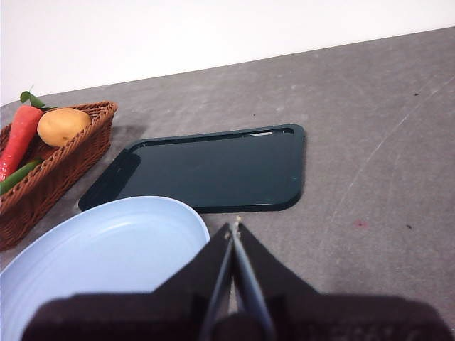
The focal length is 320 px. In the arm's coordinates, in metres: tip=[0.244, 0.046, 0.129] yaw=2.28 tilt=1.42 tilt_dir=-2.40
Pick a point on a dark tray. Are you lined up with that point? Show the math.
Dark tray: at (214, 171)
Where the gripper would land if lowered vertically: below the picture
Gap right in the picture ≈ -0.041 m
Gap up in the picture ≈ 0.235 m
Picture right, in the arm's axes = (cos(yaw), sin(yaw)) = (cos(2.28), sin(2.28)) = (-0.651, 0.759)
Picture up, in the arm's axes = (-sin(yaw), cos(yaw)) = (-0.759, -0.651)
Move = gap right × picture right + gap up × picture up = -0.041 × (-0.651, 0.759) + 0.235 × (-0.759, -0.651) = (-0.152, -0.184) m
Target = tip + move = (0.244, 0.046) + (-0.152, -0.184) = (0.092, -0.138) m
Length of the move = √((-0.152)² + (-0.184)²) = 0.239 m
Lined up (within 0.02 m)? 0.239 ≥ 0.02, so no
